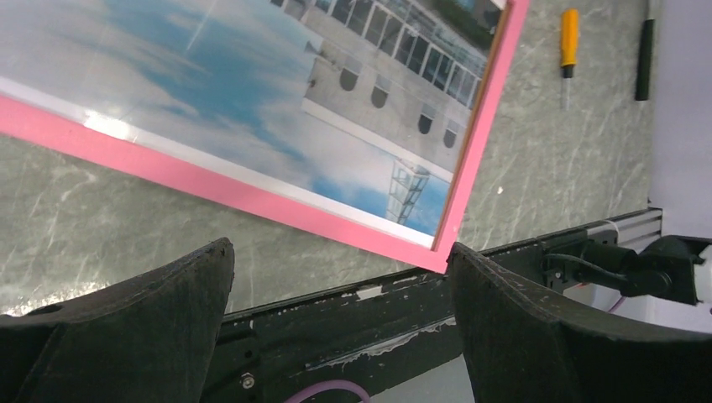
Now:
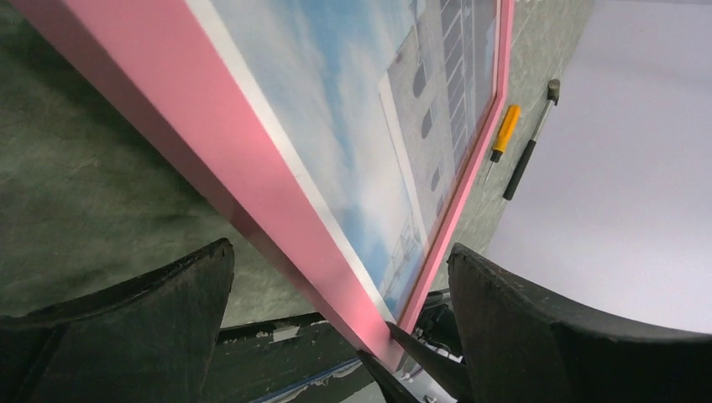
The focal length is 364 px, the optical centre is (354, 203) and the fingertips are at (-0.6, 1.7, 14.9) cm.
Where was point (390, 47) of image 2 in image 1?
[297, 85]
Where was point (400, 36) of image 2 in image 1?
[305, 72]
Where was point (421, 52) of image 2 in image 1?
[337, 63]
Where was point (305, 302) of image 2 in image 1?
[376, 266]
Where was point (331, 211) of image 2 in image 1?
[301, 187]
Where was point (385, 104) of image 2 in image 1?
[316, 113]
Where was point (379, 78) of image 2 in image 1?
[299, 105]
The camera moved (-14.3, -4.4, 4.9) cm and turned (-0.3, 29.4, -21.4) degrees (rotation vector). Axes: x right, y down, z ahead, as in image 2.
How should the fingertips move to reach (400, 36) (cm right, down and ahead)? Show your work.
In image 1: (305, 72)
Lens distortion: small
With the camera's turn undone = (305, 72) rotated by (0.3, -29.4, 21.4) degrees = (154, -5)
Shift in x = 154 - 400 = -246 px
Pixels from centre = 154 - 354 = -200 px
Depth = (focal length × move right - pixels from centre × move ahead) / shift = (364 × (-14.3) - (-200) × 4.9) / (-246) = (-5205.2 - (-980)) / (-246) = -4225.2 / (-246) = 17.2 cm
Right of the camera = (x - centre x) × depth / focal length = (400 - 354) × 17.2 / 364 = 2.2 cm
Down from the camera = (y - centre y) × depth / focal length = (36 - 203) × 17.2 / 364 = -7.9 cm
Offset = (right, down, depth) - fingertips = (2.2, -7.9, 17.2) - (-0.6, 1.7, 14.9) = (2.8, -9.6, 2.3) cm
Between the fingers? no
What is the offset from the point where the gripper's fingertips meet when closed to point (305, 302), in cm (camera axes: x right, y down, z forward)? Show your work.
In image 1: (376, 266)
Lens distortion: small
With the camera's turn undone = (376, 266) rotated by (0.3, -29.4, 21.4) degrees = (153, 238)
Shift in x = 153 - 305 = -152 px
Pixels from centre = 153 - 354 = -201 px
Depth = (focal length × move right - pixels from centre × move ahead) / shift = (364 × (-14.3) - (-201) × 4.9) / (-152) = (-5205.2 - (-984.9)) / (-152) = -4220.3 / (-152) = 27.8 cm
Right of the camera = (x - centre x) × depth / focal length = (305 - 354) × 27.8 / 364 = -3.7 cm
Down from the camera = (y - centre y) × depth / focal length = (302 - 203) × 27.8 / 364 = 7.6 cm
Offset = (right, down, depth) - fingertips = (-3.7, 7.6, 27.8) - (-0.6, 1.7, 14.9) = (-3.1, 5.9, 12.9) cm
Between the fingers? no
